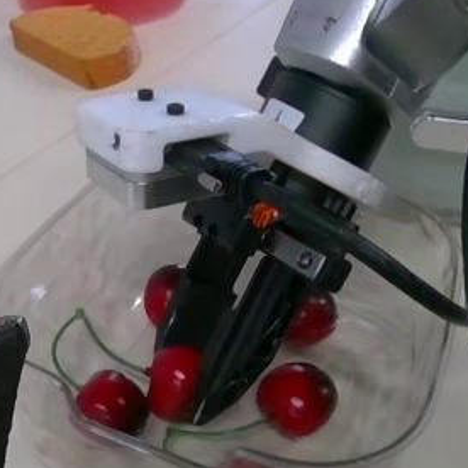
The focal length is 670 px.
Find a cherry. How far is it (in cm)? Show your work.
Pixel: (297, 394)
Opposite edges: (271, 371), (325, 425)
Apparent size = sqrt((325 - 271)^2 + (425 - 371)^2) = 76 px
Real size: about 3.0 cm
Distance = focal length * real size / apparent size = 670 * 3.0 / 76 = 26.4 cm
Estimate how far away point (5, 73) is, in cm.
52.2
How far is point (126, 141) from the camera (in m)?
0.19
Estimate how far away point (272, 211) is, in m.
0.21
